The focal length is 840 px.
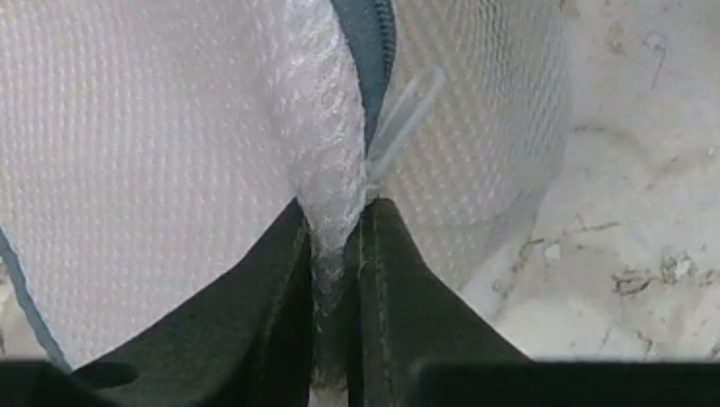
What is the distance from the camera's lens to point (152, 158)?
0.166 metres

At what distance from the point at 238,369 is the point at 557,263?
232 mm

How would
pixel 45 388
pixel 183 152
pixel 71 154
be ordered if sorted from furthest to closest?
pixel 71 154, pixel 183 152, pixel 45 388

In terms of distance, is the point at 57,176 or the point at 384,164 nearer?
the point at 384,164

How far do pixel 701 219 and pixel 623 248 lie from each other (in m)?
0.029

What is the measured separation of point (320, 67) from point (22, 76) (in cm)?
10.1

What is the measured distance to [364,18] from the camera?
119 millimetres

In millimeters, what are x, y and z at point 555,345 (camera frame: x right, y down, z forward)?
(67, 48, 295)

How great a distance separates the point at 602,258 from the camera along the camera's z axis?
0.294 meters

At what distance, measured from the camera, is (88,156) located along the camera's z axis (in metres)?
0.183

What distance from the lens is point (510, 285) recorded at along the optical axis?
0.294 metres

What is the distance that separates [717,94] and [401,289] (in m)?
0.233

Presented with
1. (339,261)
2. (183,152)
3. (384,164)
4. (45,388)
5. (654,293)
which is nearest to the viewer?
(45,388)

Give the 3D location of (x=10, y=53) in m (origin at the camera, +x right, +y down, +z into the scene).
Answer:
(-0.080, -0.034, 0.192)

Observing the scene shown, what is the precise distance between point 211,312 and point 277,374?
0.068ft

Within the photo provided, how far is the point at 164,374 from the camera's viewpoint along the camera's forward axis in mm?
75

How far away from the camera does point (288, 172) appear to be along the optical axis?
0.131 metres

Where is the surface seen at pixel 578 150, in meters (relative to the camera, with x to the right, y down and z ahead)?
(0.077, -0.019, 0.293)

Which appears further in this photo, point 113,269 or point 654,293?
point 654,293

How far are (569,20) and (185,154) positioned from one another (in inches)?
7.06

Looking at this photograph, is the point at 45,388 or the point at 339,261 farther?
the point at 339,261

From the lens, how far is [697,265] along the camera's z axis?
29.4cm

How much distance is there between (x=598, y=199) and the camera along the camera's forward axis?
11.56 inches
